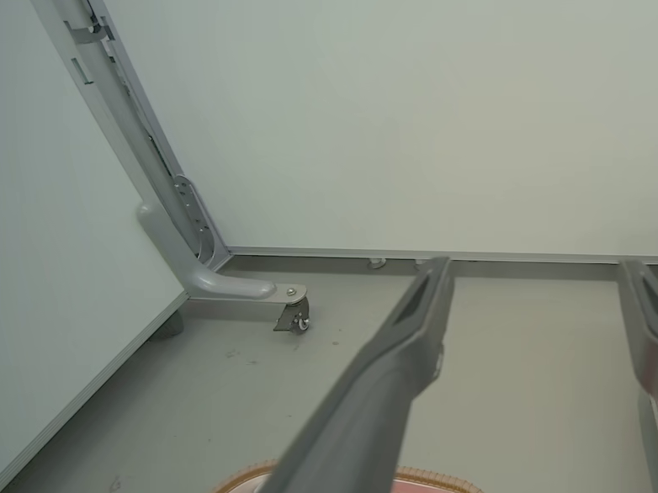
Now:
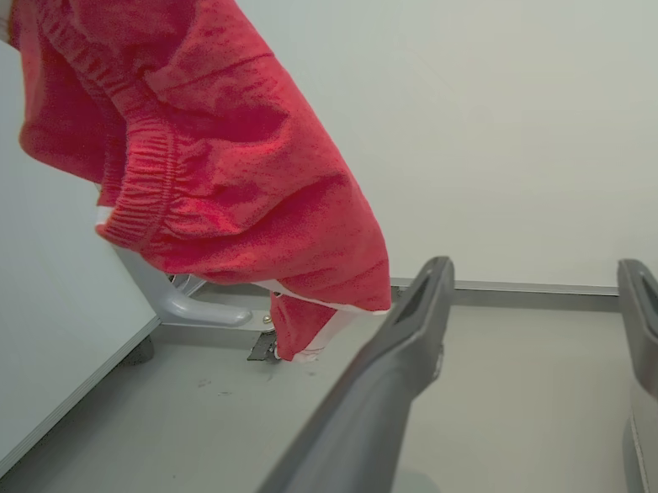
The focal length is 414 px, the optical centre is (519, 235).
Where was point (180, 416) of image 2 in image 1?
[212, 384]
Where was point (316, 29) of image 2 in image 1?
[328, 2]
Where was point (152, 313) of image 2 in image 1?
[180, 289]
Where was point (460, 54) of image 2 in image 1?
[471, 22]
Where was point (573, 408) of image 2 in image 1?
[589, 371]
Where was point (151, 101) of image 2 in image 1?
moved
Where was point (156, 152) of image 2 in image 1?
moved
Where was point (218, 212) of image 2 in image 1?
moved
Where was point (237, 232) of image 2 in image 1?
moved
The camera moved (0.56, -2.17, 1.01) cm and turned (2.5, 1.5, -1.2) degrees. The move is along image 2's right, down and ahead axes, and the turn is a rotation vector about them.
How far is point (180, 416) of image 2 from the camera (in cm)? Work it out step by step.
In image 1: (212, 384)
Lens distortion: too large to triangulate
Depth ≈ 62.4 cm
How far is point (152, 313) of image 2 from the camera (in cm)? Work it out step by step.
In image 1: (180, 289)
Lens distortion: too large to triangulate
Depth ≈ 67.7 cm
